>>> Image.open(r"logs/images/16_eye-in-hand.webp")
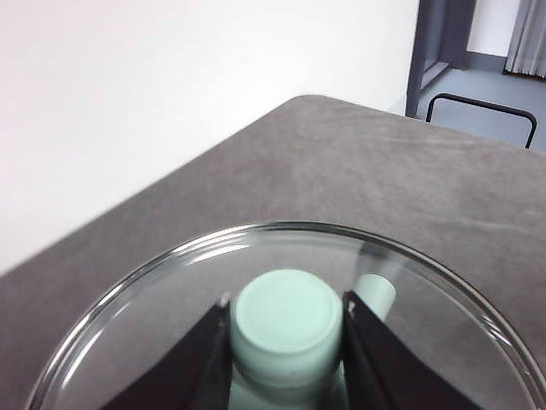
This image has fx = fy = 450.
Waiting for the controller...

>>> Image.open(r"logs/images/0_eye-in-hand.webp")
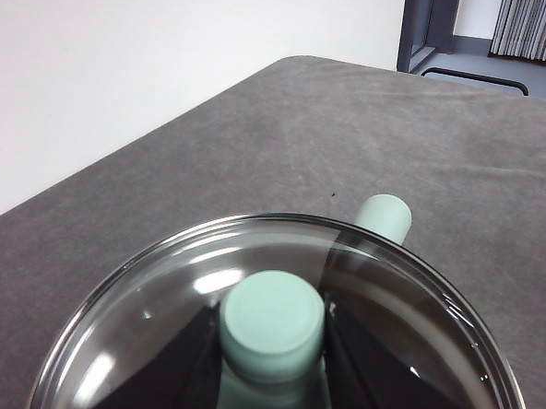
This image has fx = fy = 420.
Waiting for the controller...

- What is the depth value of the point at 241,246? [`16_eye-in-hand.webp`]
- 200 millimeters
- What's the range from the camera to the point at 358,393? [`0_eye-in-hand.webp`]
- 84 millimeters
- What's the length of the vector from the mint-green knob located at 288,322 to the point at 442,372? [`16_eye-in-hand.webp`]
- 97 millimeters
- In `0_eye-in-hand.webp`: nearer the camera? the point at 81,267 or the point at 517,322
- the point at 517,322
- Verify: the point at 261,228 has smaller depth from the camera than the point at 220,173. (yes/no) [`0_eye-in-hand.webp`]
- yes
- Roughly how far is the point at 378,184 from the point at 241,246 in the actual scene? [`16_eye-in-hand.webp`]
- 480 millimeters
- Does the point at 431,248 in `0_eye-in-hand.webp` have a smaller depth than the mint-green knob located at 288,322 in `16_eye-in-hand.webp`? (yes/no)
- no
